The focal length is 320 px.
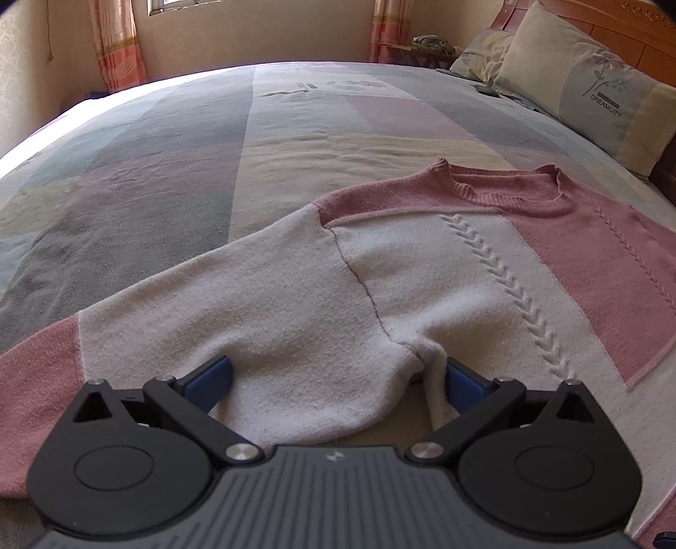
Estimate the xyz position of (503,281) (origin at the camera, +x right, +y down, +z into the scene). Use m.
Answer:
(0.118, -0.002, 0.199)

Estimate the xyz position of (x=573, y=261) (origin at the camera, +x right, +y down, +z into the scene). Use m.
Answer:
(0.215, -0.021, 0.224)

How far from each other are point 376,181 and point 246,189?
0.114 metres

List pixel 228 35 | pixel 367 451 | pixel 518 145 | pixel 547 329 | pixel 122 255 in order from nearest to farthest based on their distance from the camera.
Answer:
pixel 367 451, pixel 547 329, pixel 122 255, pixel 518 145, pixel 228 35

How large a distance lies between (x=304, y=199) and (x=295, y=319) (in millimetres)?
125

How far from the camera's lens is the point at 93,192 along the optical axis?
0.884 ft

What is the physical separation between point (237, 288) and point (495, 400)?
0.484ft

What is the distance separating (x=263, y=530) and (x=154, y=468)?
27mm

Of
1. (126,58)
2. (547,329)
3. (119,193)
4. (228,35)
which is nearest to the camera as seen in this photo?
(547,329)

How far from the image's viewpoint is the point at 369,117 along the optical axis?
429 millimetres

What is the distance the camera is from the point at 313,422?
0.127m

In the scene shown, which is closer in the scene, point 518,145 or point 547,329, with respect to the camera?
point 547,329

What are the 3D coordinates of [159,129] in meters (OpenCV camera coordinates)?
(-0.276, -0.244, 0.397)

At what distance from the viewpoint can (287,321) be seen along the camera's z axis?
0.164 m

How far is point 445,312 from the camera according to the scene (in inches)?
6.88

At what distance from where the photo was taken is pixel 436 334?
160 mm

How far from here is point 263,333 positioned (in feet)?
0.516

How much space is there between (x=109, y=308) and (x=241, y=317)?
0.294ft

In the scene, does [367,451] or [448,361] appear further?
[448,361]

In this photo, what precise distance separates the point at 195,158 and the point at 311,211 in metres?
0.190

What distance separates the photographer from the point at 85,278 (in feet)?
0.607

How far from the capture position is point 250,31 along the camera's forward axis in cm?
153.6

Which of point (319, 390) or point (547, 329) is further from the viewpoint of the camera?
point (547, 329)
